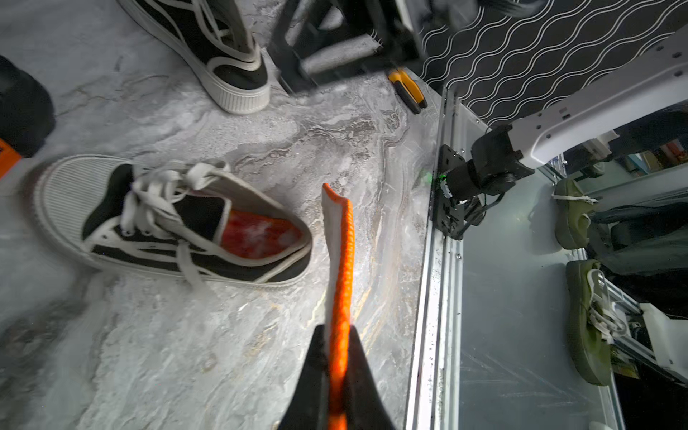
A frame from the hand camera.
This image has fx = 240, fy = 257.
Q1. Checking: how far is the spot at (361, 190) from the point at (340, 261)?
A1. 0.302 m

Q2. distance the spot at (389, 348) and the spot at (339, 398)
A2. 0.299 m

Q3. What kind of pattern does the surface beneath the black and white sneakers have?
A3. A grey, marble-like pattern

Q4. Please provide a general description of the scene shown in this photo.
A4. Black and white lace-up sneakers rest on a marbled surface, with an orange-edged gripper finger extending into view from the bottom. A white and black robotic arm reaches in from the right, near a metal rail. Olive-green shoes with pale laces are visible beyond the rail, and a dark panel with wavy light lines appears at the upper right.

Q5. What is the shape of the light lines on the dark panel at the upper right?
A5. Wavy

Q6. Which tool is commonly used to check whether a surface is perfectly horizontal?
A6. A spirit level

